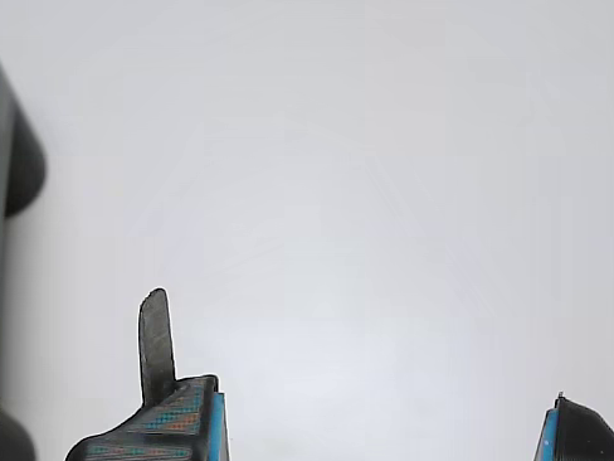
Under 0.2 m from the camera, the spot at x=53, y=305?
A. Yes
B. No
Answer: B
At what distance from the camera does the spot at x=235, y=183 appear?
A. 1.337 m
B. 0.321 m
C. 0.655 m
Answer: B
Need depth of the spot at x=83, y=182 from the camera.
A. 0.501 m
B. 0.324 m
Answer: B
